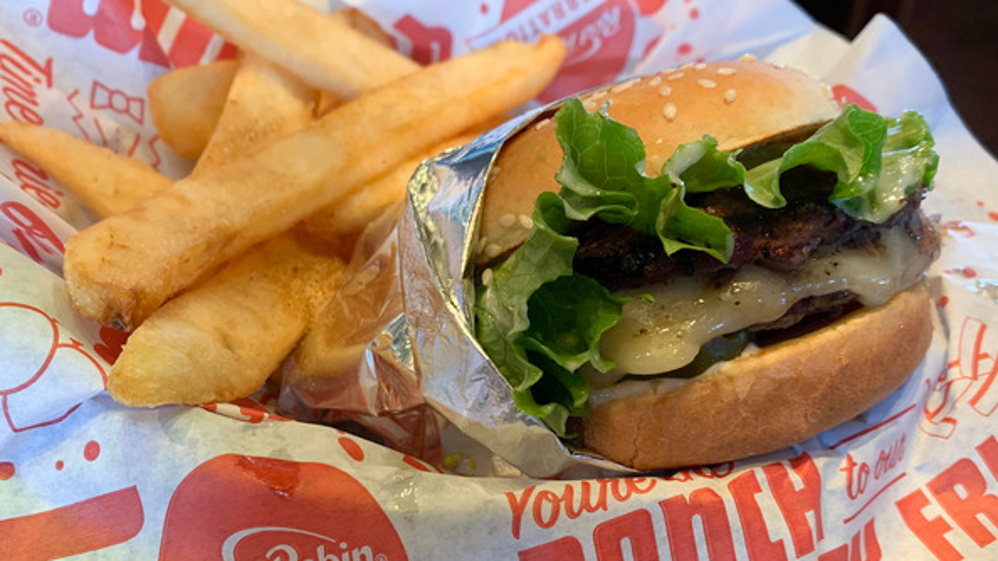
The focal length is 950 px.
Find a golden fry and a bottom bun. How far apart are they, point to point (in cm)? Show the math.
Golden fry: at (289, 178), depth ≈ 22.5 cm
Bottom bun: at (763, 393), depth ≈ 20.5 cm
Offset in the image plane ≈ 11.8 cm
Depth offset = 22.5 − 20.5 = 2.0 cm
Total distance = √(offset in the image plane² + depth offset²) = √(11.8² + 2.0²) = 12.0 cm
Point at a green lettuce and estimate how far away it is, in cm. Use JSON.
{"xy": [620, 193], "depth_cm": 18.4}
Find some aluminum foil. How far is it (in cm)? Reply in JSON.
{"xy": [432, 338], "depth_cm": 20.4}
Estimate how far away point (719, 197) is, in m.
0.196
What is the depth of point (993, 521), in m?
0.212
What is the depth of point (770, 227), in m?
0.197
